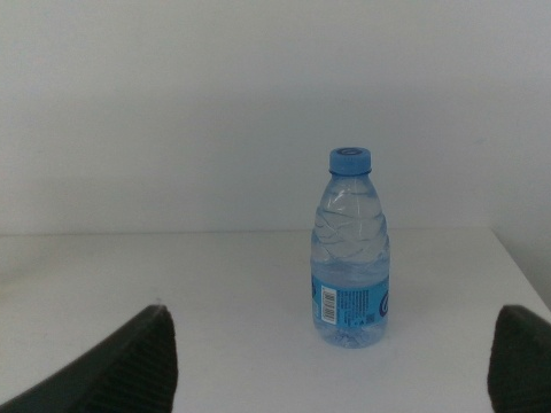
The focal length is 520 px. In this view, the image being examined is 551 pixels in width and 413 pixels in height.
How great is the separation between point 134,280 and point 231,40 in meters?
0.274

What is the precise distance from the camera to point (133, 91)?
590mm

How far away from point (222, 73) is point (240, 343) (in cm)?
29.7

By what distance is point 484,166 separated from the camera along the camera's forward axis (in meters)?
0.595

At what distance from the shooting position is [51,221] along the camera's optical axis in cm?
66.3

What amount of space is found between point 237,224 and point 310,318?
21.2cm

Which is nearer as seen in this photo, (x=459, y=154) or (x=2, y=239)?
(x=459, y=154)

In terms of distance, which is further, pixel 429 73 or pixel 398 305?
pixel 429 73

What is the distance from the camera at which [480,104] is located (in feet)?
1.862

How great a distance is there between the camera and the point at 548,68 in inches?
21.51

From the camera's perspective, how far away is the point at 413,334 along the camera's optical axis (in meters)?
0.435

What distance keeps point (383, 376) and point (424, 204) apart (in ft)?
0.928

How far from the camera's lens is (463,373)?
1.267ft

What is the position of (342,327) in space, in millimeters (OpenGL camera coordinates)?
(54, -97, -412)

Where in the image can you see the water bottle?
(351,248)

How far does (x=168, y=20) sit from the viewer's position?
55.7cm

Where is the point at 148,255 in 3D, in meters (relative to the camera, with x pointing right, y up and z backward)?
(-0.145, -0.056, -0.603)

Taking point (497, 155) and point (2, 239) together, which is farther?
point (2, 239)
